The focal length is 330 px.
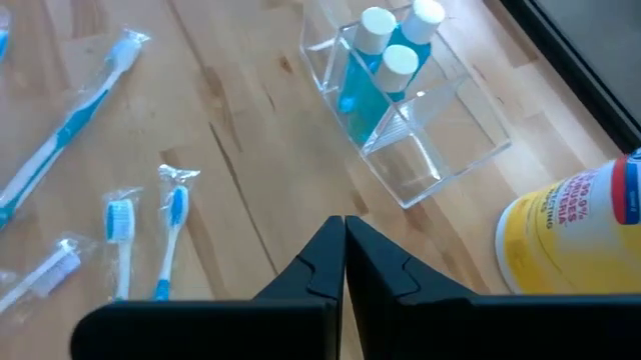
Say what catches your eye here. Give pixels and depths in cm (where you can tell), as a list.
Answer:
- clear plastic toothbrushing station (407, 110)
- yellow-labelled canister (576, 235): 18.2 cm
- wooden table (250, 110): 28.0 cm

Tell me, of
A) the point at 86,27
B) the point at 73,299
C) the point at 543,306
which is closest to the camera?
the point at 543,306

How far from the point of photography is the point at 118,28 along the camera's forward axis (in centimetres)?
28.9

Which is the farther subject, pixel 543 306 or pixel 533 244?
pixel 533 244

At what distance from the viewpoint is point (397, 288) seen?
6.2cm

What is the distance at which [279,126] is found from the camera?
279 millimetres

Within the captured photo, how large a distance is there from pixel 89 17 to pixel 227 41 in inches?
4.80

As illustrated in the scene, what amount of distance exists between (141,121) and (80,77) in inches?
2.59

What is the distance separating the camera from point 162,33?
29.4 centimetres

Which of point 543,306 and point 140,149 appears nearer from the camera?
point 543,306

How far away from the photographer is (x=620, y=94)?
0.336 m

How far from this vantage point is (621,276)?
16.5 centimetres

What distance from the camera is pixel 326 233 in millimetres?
89

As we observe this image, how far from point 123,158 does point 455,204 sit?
0.271 meters

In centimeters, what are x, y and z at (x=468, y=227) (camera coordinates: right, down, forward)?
(12.6, 4.2, 27.3)

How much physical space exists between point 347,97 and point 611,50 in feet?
1.099

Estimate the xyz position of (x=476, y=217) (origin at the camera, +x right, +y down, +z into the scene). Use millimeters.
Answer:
(135, 34, 278)

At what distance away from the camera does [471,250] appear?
0.267 meters
